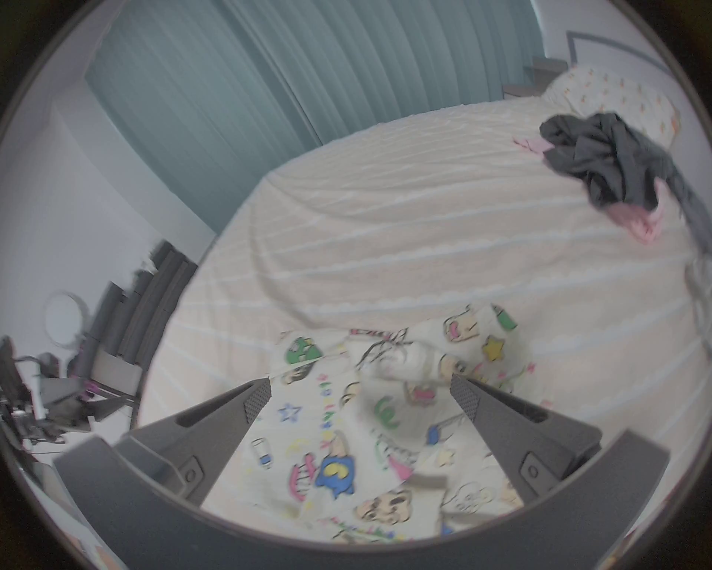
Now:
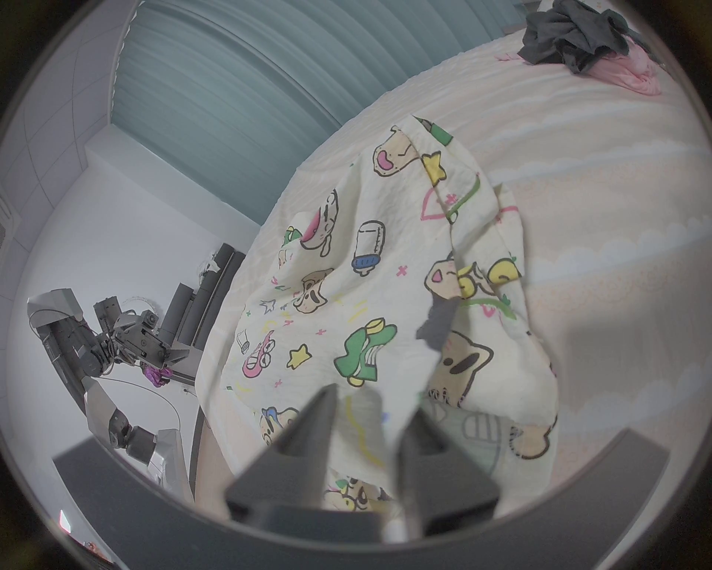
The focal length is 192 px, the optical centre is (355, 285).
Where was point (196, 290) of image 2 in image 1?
[127, 291]
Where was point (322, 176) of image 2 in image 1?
[313, 217]
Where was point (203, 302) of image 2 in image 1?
[133, 307]
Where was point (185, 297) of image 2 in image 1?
[114, 297]
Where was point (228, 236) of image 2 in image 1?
[170, 233]
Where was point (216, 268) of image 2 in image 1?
[152, 269]
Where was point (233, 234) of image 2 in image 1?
[175, 231]
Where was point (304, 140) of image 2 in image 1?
[275, 145]
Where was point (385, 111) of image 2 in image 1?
[385, 154]
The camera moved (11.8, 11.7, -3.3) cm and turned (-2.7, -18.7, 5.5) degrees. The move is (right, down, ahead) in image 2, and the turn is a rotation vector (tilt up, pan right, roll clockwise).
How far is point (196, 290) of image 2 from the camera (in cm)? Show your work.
Same point in image 1: (127, 291)
Lens distortion: too large to triangulate
Depth by eye ≈ 172.7 cm
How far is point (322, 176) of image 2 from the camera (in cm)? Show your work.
Same point in image 1: (313, 217)
Lens distortion: too large to triangulate
Depth by eye ≈ 47.2 cm
